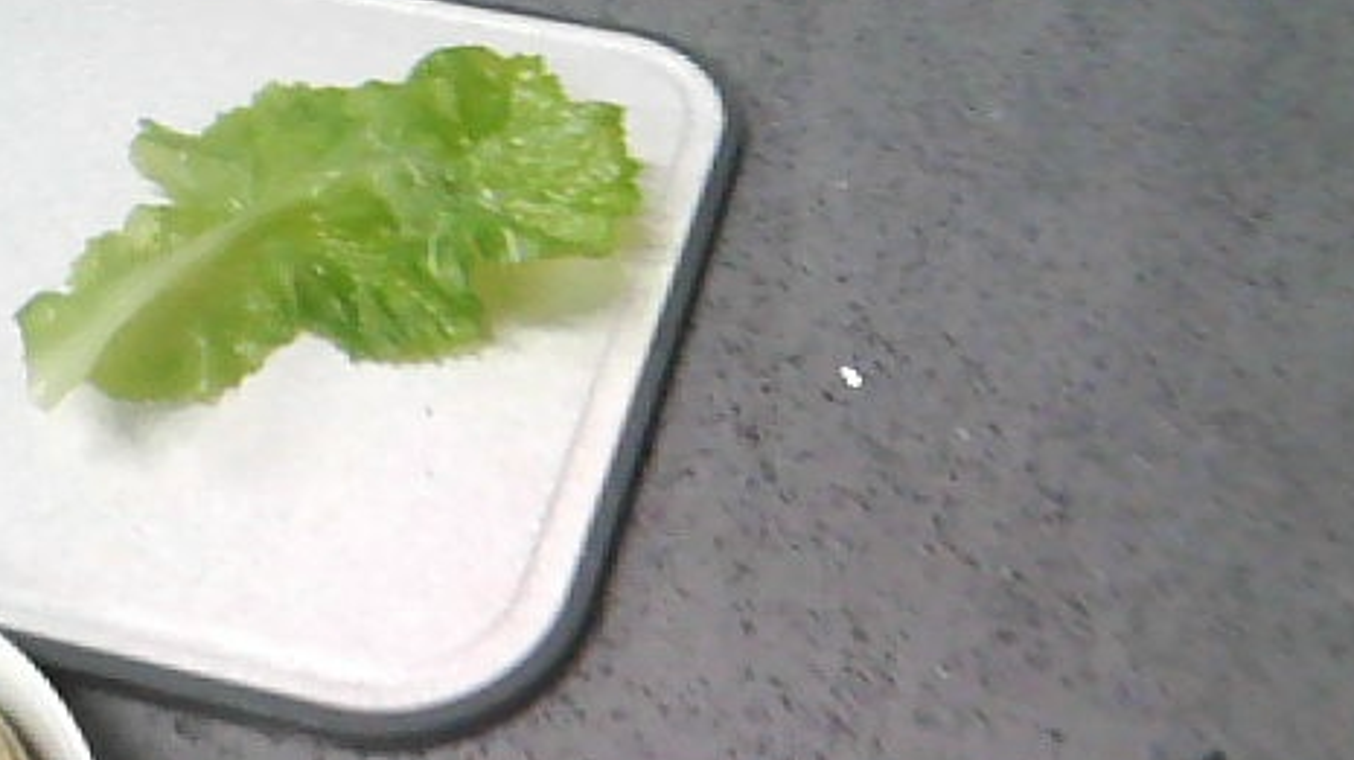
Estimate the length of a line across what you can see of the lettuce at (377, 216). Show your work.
Actual span ≈ 14.1 cm
Edge pixels: (71, 280), (635, 163)
Span in pixels = sqrt((635 - 71)^2 + (280 - 163)^2) = 576 px
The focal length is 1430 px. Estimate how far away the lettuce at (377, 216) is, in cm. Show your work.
Distance from the camera = focal length * actual span / span in pixels = 1430 * 14.1 / 576 = 35.0 cm
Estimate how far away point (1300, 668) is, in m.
0.317
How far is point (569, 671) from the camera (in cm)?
30.9
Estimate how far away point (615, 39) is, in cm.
43.9
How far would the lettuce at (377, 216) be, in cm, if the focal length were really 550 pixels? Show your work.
Distance from the camera = focal length * actual span / span in pixels = 550 * 14.1 / 576 = 13.5 cm
